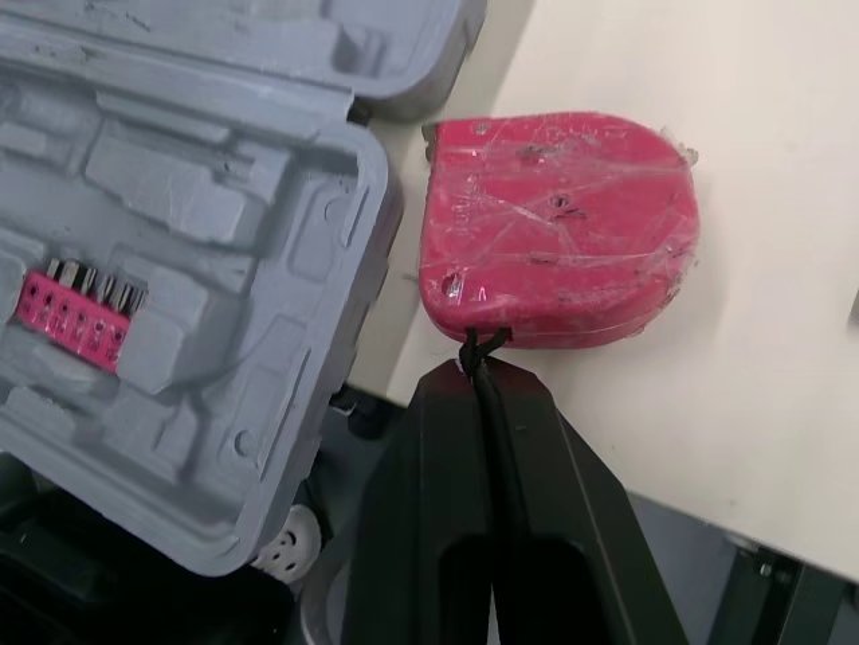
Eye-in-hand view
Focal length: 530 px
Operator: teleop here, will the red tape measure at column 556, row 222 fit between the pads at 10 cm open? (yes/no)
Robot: yes
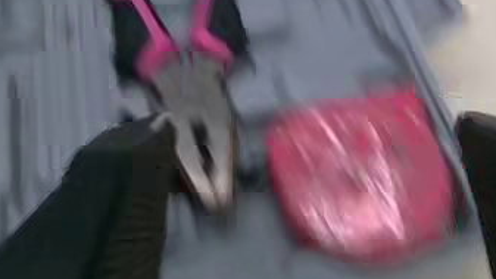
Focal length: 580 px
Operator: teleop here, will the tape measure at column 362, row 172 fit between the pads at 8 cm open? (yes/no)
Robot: yes
